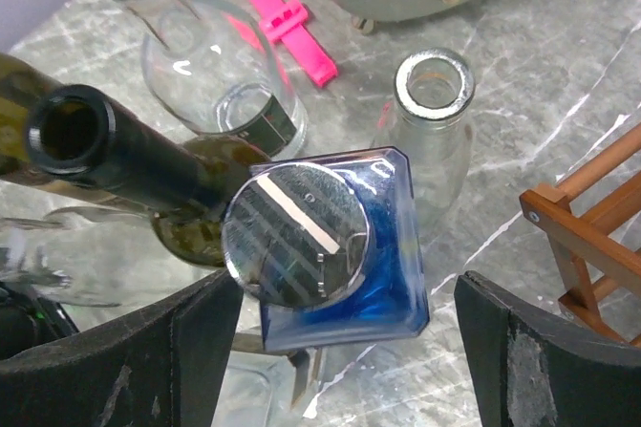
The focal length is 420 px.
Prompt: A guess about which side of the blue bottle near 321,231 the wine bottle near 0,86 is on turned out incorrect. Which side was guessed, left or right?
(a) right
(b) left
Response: (a) right

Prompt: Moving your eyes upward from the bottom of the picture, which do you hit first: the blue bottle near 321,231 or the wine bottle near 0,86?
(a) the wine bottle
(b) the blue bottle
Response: (b) the blue bottle

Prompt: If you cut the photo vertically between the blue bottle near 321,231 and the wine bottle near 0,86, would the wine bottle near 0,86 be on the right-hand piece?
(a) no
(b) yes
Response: (a) no

